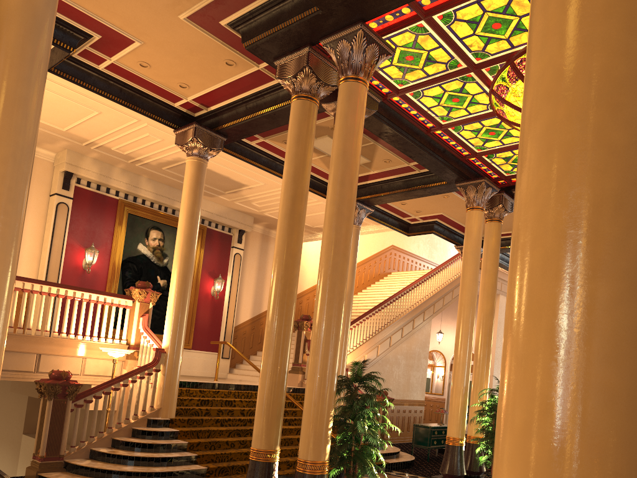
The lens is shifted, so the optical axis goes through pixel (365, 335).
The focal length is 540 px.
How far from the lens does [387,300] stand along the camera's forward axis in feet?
51.9

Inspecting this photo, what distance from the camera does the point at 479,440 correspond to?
9.85 m

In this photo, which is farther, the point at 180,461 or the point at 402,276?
the point at 402,276

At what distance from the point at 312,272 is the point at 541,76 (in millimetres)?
17910

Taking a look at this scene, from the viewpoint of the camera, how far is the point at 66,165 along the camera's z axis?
11.9 meters

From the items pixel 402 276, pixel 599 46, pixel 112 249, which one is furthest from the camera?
pixel 402 276

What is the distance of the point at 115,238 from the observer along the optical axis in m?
13.1

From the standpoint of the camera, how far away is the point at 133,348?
981 cm

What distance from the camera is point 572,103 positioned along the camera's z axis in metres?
1.03

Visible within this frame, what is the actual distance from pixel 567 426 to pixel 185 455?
8037mm

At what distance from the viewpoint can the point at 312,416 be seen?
6.05 meters

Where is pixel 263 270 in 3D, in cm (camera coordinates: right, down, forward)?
(-312, -206, 1711)

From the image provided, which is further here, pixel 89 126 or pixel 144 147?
pixel 144 147

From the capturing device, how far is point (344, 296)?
6266 millimetres

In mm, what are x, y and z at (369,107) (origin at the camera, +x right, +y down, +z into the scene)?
(69, -3196, 7605)

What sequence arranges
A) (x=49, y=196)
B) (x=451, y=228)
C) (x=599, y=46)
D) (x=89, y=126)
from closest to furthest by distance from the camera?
(x=599, y=46) < (x=89, y=126) < (x=49, y=196) < (x=451, y=228)

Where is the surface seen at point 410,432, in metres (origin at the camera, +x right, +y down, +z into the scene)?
(1.61, 3.07, 17.07)

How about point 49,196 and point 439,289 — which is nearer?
point 49,196

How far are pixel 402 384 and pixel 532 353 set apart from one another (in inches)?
619

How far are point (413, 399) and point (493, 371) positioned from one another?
5.70 metres

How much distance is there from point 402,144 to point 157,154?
19.1 feet

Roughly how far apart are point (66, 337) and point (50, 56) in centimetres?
651

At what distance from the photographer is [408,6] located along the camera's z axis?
624 centimetres
